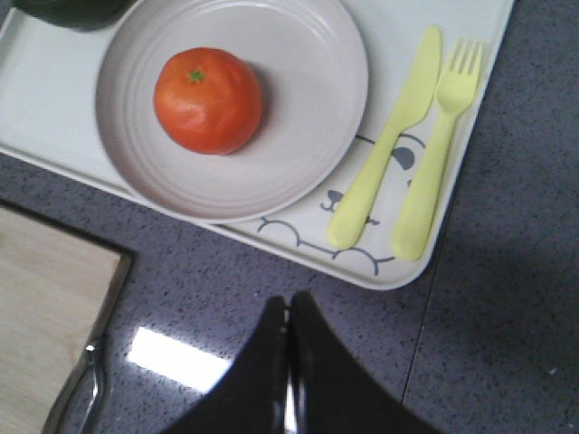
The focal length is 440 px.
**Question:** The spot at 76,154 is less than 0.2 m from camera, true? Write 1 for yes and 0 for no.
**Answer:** 0

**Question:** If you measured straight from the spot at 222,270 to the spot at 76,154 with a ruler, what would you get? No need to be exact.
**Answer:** Approximately 0.15 m.

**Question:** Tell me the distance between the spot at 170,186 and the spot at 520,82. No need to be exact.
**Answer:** approx 0.26 m

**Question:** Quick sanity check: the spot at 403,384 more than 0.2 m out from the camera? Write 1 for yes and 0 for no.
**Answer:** 1

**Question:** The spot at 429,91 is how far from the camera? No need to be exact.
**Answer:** Estimated at 0.31 m.

